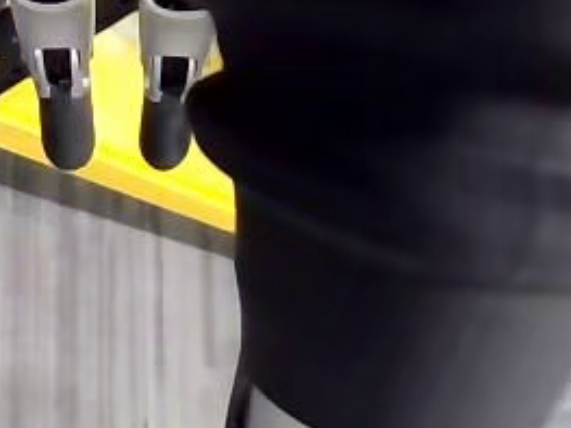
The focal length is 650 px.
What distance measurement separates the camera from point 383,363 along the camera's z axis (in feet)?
0.21

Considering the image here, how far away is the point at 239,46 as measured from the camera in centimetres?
6.0

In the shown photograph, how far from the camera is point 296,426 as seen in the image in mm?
74

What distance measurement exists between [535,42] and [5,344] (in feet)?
2.28

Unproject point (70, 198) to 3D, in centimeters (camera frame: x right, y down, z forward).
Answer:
(-26.0, -1.7, 75.9)

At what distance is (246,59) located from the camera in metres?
0.06

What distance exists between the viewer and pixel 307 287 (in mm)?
64

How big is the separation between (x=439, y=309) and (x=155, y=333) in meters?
0.81

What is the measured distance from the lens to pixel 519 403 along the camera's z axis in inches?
2.67

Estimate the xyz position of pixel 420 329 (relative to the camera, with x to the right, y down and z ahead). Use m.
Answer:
(0.012, 0.011, 0.062)

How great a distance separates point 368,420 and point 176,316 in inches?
32.70

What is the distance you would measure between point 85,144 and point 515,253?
0.526 ft

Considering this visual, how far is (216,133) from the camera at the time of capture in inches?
2.49

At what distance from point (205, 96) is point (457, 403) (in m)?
0.04

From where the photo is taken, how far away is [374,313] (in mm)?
62

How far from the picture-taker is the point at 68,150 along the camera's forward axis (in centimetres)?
19.3

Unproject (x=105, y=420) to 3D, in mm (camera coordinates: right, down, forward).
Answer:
(-215, 246, 743)
